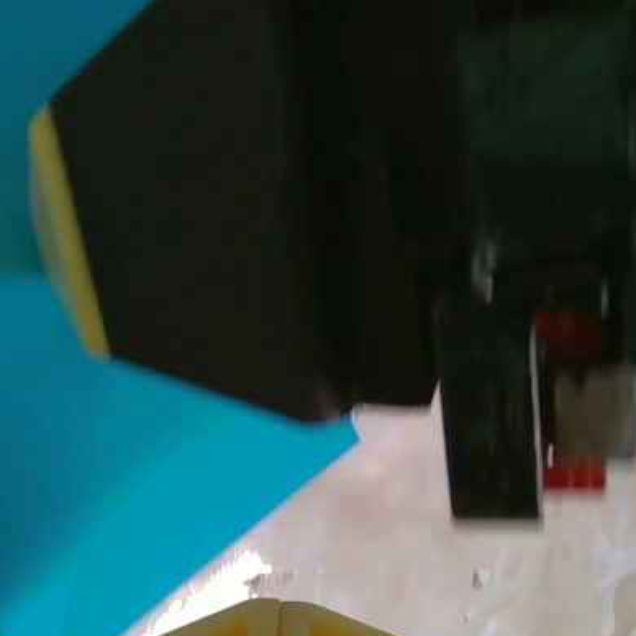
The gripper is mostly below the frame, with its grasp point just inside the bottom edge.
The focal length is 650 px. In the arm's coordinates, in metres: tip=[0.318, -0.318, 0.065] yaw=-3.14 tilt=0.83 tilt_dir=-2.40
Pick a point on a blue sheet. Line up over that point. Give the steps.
Blue sheet: at (74, 484)
Spot straight below the gripper: (127, 572)
Offset right in the image ≈ -0.012 m
Offset up in the image ≈ 0.018 m
Image right, in the arm's axes = (cos(yaw), sin(yaw)) = (cos(-3.14), sin(-3.14)) = (-1.000, -0.002)
Image up, in the arm's axes = (-sin(yaw), cos(yaw)) = (0.002, -1.000)
Move = offset right × image right + offset up × image up = -0.012 × (-1.000, -0.002) + 0.018 × (0.002, -1.000) = (0.012, -0.018) m
Goal = tip + move = (0.318, -0.318) + (0.012, -0.018) = (0.330, -0.336) m
Length of the move = √(0.012² + (-0.018)²) = 0.022 m
Lined up before the move (within 0.02 m)? 0.022 ≥ 0.02, so no
